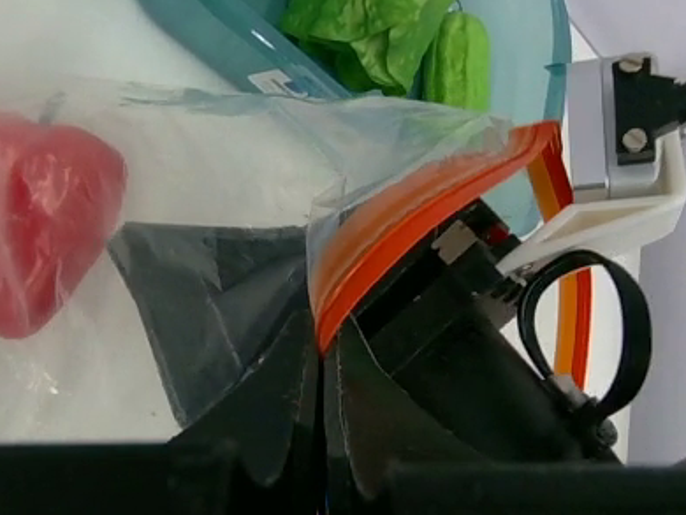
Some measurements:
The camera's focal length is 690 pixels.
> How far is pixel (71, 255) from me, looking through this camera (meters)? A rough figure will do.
Depth: 0.29 m.
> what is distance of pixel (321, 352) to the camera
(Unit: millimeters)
Somewhere near 119 mm.
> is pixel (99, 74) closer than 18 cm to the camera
No
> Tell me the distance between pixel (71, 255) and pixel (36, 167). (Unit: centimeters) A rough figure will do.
I'd say 4 cm.
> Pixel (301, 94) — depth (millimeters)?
I'd estimate 370 mm.
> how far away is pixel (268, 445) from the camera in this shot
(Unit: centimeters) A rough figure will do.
I'd estimate 8 cm.
